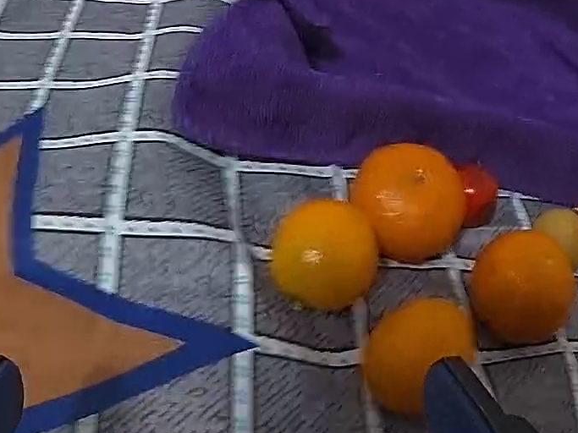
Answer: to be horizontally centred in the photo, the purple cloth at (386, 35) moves left.
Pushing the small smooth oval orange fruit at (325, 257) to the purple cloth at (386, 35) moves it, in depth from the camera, farther
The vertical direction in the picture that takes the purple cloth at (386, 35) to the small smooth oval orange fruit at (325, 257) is down.
